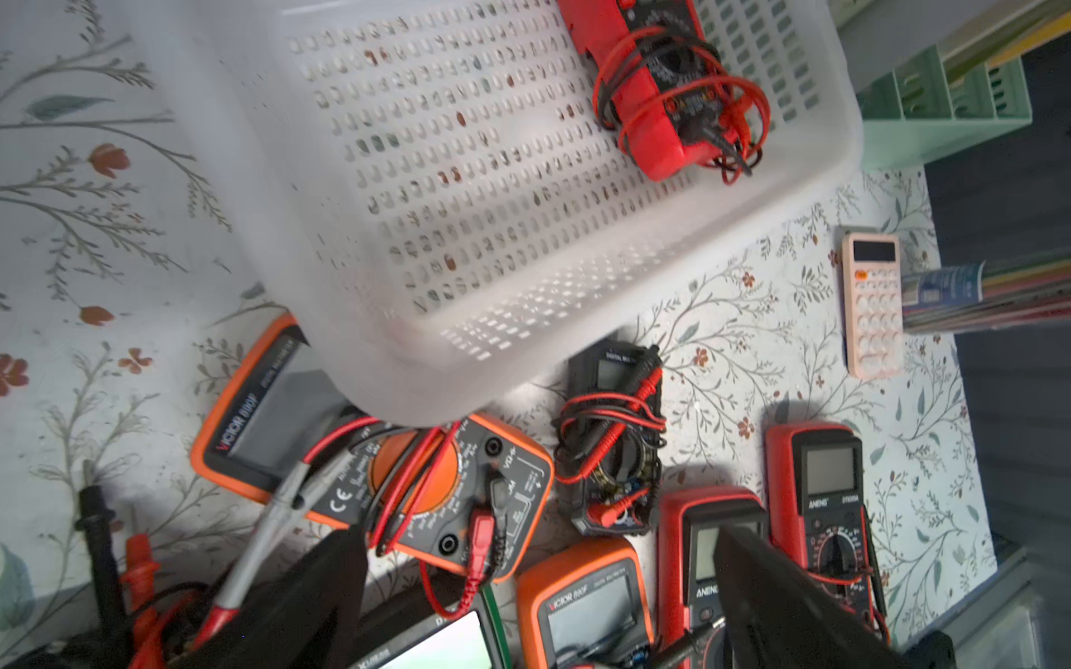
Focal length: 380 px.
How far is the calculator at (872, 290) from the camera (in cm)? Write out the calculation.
Actual size ≈ 14.1 cm
Endpoints: (870, 233), (876, 379)
Apparent size = sqrt((876 - 870)^2 + (379 - 233)^2) = 146 px
Distance = focal length * actual size / apparent size = 380 * 14.1 / 146 = 36.7 cm
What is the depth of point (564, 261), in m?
0.27
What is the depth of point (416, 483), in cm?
17.8
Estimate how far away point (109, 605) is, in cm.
15.5
